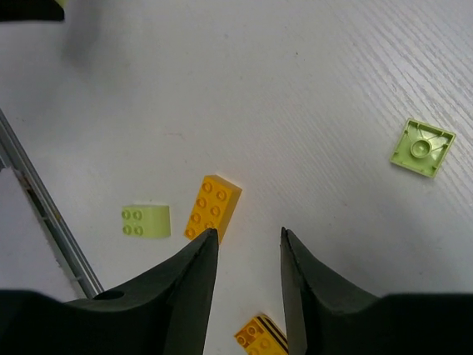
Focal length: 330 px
Quick one: lateral offset from the jaws to the lime green lego at (x=424, y=144) in inches? Digits only. Positive means left.
Answer:
-4.6
fingers to the orange lego at (x=218, y=195) how far
(Unit: inches) Digits only.
Answer:
5.7
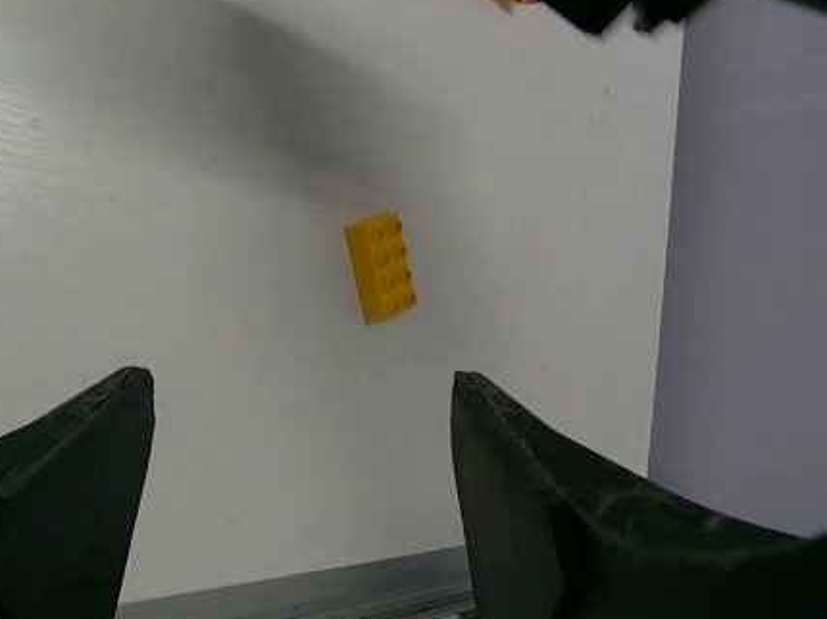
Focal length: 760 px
Quick one: lateral offset from the jaws to the orange lego at (x=375, y=241) in inches? Digits only. Positive means left.
Answer:
-1.4
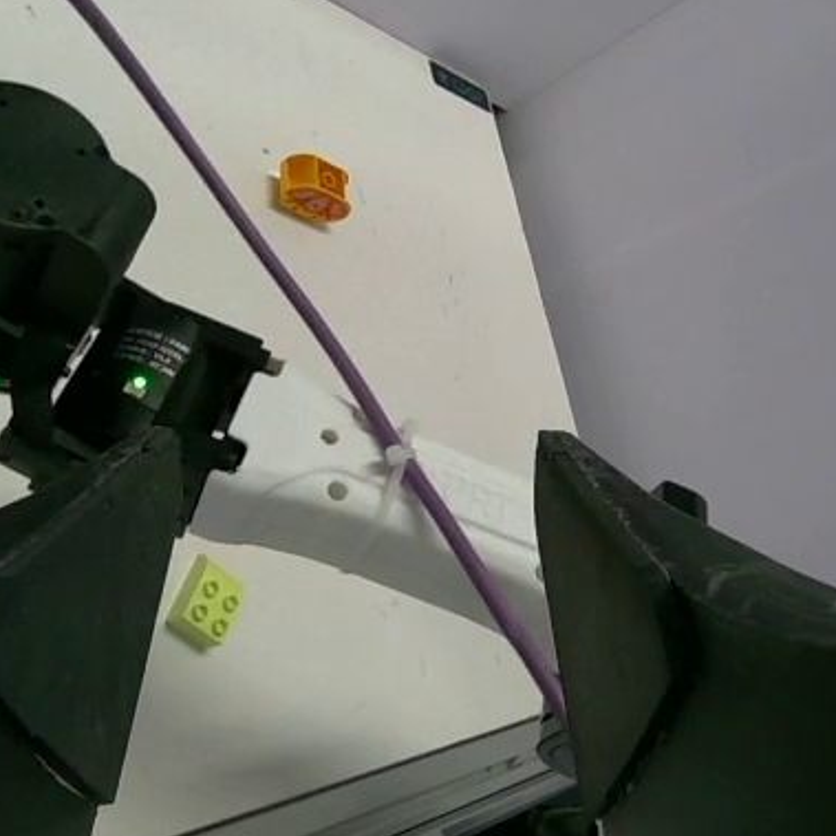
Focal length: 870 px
Quick one: lateral offset from the jaws to the lime green lego in inches? Digits only. Count left as positive.
Answer:
+4.0
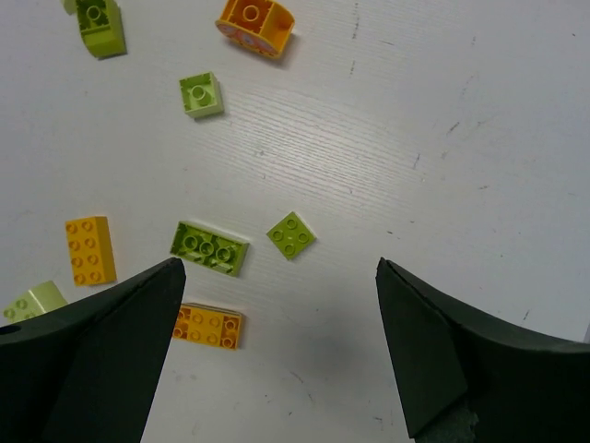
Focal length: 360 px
Quick one: lateral offset from the jaws to the lime green lego at (x=199, y=89) in inches? Digits only. Use signs: + is left.
Answer:
+3.2
